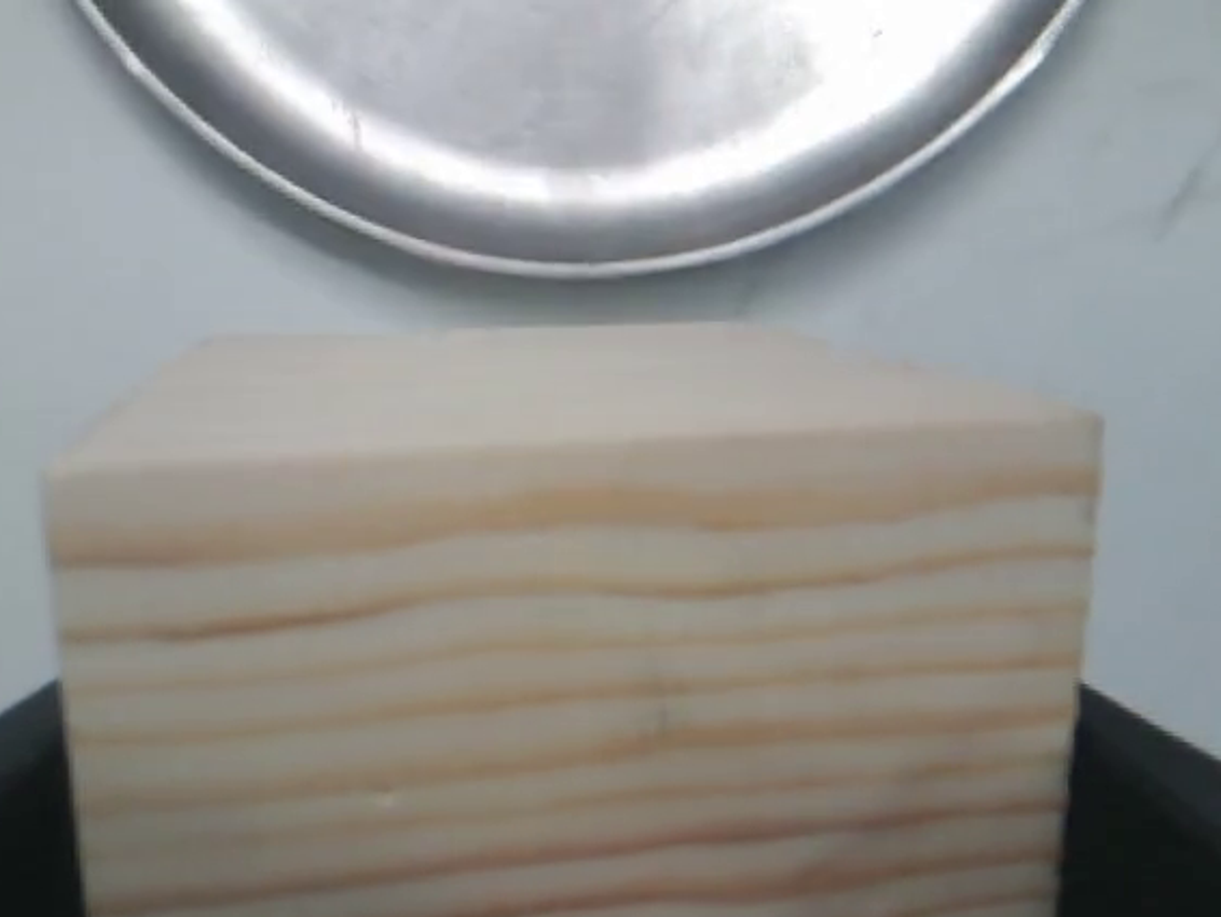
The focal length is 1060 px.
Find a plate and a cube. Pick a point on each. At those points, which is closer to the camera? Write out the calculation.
Plate: at (577, 128), depth ≈ 24.7 cm
Cube: at (577, 646), depth ≈ 7.2 cm
Comparison: 7.2 < 24.7
Closer: cube
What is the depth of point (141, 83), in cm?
24.7
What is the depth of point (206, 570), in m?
0.067
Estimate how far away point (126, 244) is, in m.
0.251
